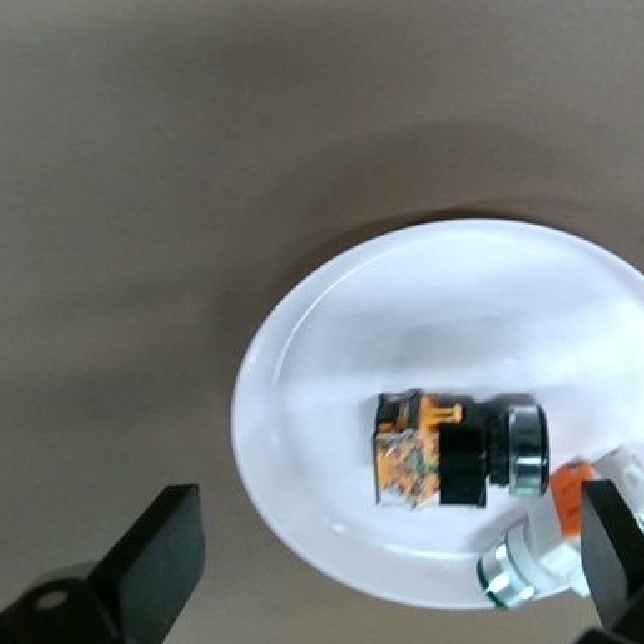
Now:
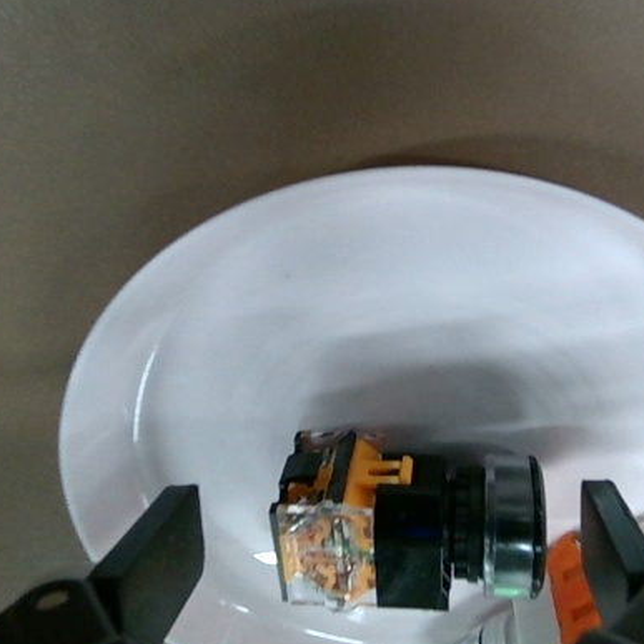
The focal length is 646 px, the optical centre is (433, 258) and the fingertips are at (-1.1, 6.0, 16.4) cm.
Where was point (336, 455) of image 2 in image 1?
[409, 407]
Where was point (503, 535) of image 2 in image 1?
[522, 453]
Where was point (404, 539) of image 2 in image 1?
[458, 455]
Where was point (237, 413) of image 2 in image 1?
[342, 380]
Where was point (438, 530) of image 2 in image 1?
[479, 451]
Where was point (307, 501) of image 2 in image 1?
[395, 432]
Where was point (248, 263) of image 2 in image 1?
[354, 281]
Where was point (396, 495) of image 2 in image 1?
[452, 428]
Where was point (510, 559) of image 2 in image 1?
[526, 469]
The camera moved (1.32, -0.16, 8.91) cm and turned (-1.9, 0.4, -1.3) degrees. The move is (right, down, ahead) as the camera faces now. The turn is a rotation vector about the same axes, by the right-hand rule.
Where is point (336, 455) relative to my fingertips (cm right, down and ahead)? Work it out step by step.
Match in image 1: (409, 407)
Lens distortion: small
With the camera's turn undone = (409, 407) rotated by (1.9, -0.4, 1.3) degrees = (402, 384)
Shift in y = 384 - 455 = -71 px
Pixels from centre = 384 - 258 = 126 px
Depth = (focal length × move down - pixels from centre × move ahead) / shift = (646 × (-0.16) - 126 × 8.91) / (-71) = (-103.36 - 1122.66) / (-71) = -1226.02 / (-71) = 17.3 cm
Right of the camera = (x - centre x) × depth / focal length = (336 - 433) × 17.3 / 646 = -2.6 cm
Down from the camera = (y - centre y) × depth / focal length = (455 - 258) × 17.3 / 646 = 5.3 cm
Offset = (right, down, depth) - fingertips = (-2.6, 5.3, 17.3) - (-1.1, 6.0, 16.4) = (-1.5, -0.7, 0.9) cm
Would the fingertips close on that exact spot? maybe
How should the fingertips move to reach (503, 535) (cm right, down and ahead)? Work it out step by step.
Match in image 1: (522, 453)
Lens distortion: small
With the camera's turn undone = (522, 453) rotated by (1.9, -0.4, 1.3) degrees = (512, 432)
Shift in y = 432 - 535 = -103 px
Pixels from centre = 432 - 258 = 174 px
Depth = (focal length × move down - pixels from centre × move ahead) / shift = (646 × (-0.16) - 174 × 8.91) / (-103) = (-103.36 - 1550.34) / (-103) = -1653.7 / (-103) = 16.1 cm
Right of the camera = (x - centre x) × depth / focal length = (503 - 433) × 16.1 / 646 = 1.7 cm
Down from the camera = (y - centre y) × depth / focal length = (535 - 258) × 16.1 / 646 = 6.9 cm
Offset = (right, down, depth) - fingertips = (1.7, 6.9, 16.1) - (-1.1, 6.0, 16.4) = (2.8, 0.9, -0.3) cm
Would the fingertips close on that exact spot? maybe
